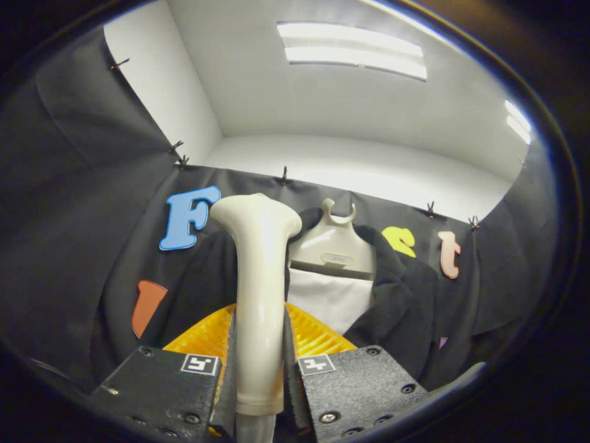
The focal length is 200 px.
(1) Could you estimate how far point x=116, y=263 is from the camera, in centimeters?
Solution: Depth: 51.4 centimeters.
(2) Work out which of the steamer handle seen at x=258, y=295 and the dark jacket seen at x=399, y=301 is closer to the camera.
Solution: That's the steamer handle.
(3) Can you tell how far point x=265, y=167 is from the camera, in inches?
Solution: I'd say 63.8 inches.
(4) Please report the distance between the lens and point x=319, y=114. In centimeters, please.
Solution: Roughly 171.4 centimeters from the viewpoint.
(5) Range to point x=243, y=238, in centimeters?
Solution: The depth is 14.3 centimeters.
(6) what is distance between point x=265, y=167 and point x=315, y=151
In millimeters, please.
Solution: About 529 millimeters apart.
